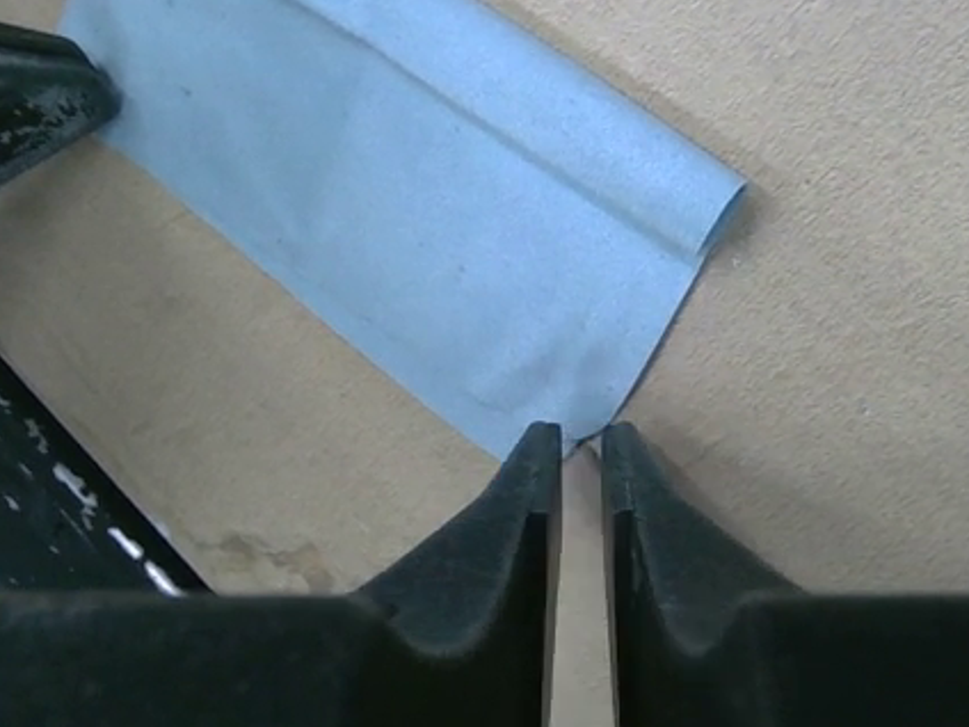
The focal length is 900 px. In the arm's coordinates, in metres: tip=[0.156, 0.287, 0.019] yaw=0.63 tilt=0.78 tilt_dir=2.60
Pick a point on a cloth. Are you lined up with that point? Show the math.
Cloth: at (371, 174)
Where the gripper would land if lowered straight down: (598, 429)
Offset right in the picture ≈ -0.043 m
Offset up in the picture ≈ 0.044 m
Picture right, in the arm's axes = (cos(yaw), sin(yaw)) = (cos(0.63), sin(0.63)) = (0.808, 0.589)
Picture up, in the arm's axes = (-sin(yaw), cos(yaw)) = (-0.589, 0.808)
Move = offset right × picture right + offset up × picture up = -0.043 × (0.808, 0.589) + 0.044 × (-0.589, 0.808) = (-0.061, 0.010) m
New position = tip + move = (0.156, 0.287) + (-0.061, 0.010) = (0.095, 0.297) m
Length of the move = √((-0.061)² + 0.010²) = 0.062 m
Lined up (within 0.02 m)? 0.062 ≥ 0.02, so no
